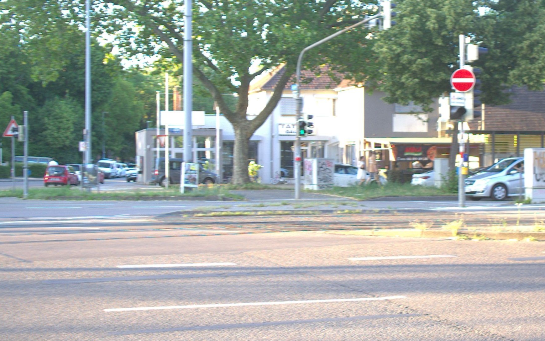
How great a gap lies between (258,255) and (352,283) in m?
2.25

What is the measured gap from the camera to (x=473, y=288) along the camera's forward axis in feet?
33.4

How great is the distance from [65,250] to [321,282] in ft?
12.1

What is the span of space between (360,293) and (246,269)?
72.9 inches

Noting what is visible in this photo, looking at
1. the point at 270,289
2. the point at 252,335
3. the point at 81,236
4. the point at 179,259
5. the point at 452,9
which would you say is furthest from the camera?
the point at 452,9

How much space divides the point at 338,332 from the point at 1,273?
166 inches

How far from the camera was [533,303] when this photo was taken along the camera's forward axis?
9390 mm

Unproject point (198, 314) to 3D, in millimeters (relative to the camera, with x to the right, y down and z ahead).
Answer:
(-584, 1132, 8506)

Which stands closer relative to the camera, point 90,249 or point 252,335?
point 252,335

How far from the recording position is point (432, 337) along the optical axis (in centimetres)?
780

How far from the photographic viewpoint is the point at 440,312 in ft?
29.3

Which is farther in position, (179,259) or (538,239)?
(538,239)

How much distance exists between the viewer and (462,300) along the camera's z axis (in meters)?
9.48

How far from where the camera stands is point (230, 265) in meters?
11.7

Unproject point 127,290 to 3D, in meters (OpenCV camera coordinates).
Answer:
(-1.32, 1.08, 9.77)

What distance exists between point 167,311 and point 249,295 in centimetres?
120

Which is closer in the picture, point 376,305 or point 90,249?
point 376,305

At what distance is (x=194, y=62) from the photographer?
48352mm

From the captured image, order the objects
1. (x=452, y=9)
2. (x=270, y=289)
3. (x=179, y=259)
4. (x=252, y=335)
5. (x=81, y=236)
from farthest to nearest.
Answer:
(x=452, y=9) → (x=81, y=236) → (x=179, y=259) → (x=270, y=289) → (x=252, y=335)

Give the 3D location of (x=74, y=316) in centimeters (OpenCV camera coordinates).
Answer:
(-153, 112, 828)

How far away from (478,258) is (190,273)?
12.3 feet

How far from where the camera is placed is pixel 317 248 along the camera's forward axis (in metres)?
13.5

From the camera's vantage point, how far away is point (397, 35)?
40.5 meters
